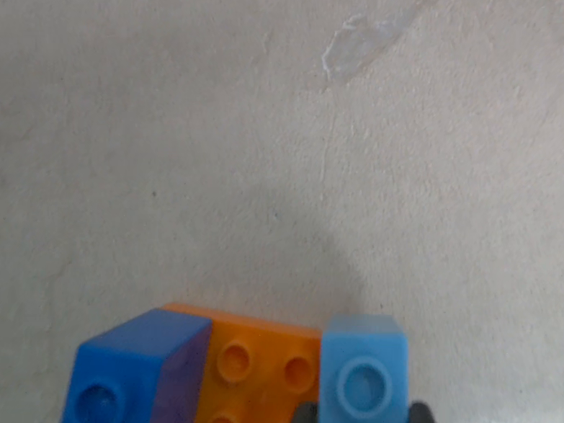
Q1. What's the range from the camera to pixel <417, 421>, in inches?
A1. 3.5

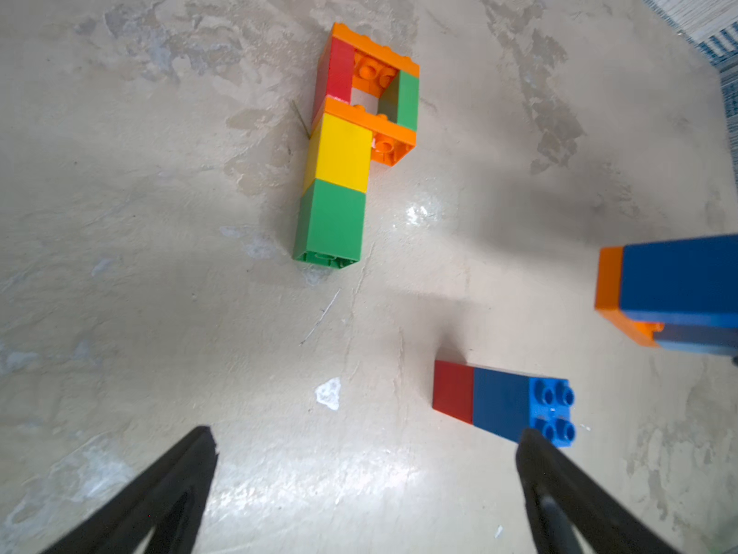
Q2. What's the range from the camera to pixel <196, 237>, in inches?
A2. 6.6

